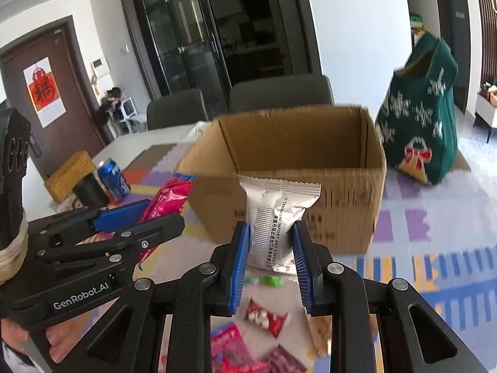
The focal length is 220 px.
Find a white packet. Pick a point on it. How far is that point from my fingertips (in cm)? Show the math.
Where the fingertips would meet: at (272, 228), depth ≈ 12.9 cm
White packet: at (276, 204), depth ≈ 11.6 cm
Ahead = object depth - fingertip depth = 11.6 - 12.9 = -1.3 cm
Right of the fingertips ≈ 0.2 cm
Down from the fingertips ≈ -1.7 cm
Distance = √(ahead² + right² + down²) = √((-1.3)² + 0.2² + (-1.7)²) = 2.1 cm
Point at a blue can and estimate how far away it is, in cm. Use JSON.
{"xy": [110, 174], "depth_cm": 44.3}
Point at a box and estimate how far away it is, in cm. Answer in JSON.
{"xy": [331, 147], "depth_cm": 32.8}
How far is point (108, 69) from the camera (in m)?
1.69
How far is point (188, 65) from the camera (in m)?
1.62
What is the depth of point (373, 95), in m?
1.25
